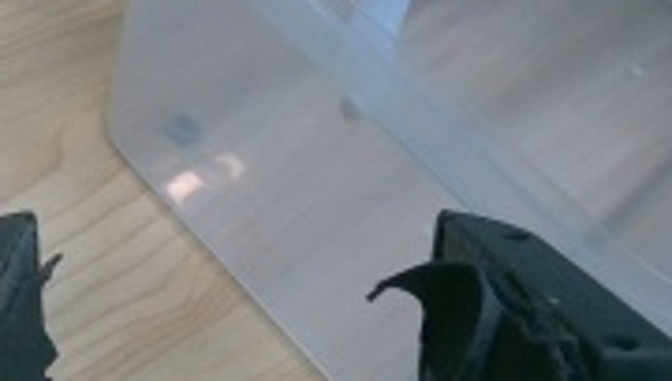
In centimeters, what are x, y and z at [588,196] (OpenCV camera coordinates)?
(9.6, 0.3, 34.3)

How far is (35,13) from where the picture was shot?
0.292m

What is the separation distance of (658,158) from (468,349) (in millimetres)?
301

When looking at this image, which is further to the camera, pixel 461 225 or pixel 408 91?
pixel 408 91

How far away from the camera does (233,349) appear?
23.9cm

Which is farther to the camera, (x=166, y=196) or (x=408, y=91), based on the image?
(x=166, y=196)

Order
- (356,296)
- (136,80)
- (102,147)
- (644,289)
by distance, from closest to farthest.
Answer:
(644,289) < (356,296) < (136,80) < (102,147)

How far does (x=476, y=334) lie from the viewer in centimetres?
9.7

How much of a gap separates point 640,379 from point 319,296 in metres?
0.153

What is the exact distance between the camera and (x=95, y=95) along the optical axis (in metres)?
0.279

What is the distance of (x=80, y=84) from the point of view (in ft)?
0.918

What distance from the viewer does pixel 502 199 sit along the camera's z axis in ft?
0.563

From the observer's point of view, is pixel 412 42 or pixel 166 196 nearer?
pixel 166 196

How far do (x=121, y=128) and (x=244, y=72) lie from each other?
6.6cm

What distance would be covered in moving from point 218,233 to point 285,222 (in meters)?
0.031

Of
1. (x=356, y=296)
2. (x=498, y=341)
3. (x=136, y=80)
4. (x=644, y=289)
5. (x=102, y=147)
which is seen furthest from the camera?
(x=102, y=147)

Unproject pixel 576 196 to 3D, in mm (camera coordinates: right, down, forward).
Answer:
(91, 3, 340)

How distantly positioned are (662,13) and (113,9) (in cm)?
28.1

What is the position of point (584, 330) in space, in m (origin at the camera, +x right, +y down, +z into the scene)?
(0.024, 0.014, 0.086)

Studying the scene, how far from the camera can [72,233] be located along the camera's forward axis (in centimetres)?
24.2

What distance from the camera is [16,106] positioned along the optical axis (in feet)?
0.863

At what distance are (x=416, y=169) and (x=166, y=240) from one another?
0.097 m

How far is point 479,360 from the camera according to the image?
0.098 metres
